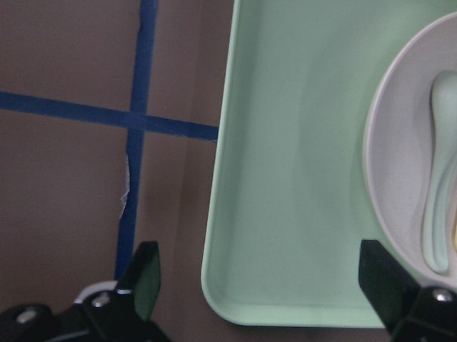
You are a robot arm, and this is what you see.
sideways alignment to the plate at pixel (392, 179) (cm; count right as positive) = 10.2
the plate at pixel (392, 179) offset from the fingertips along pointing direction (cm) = 9.1
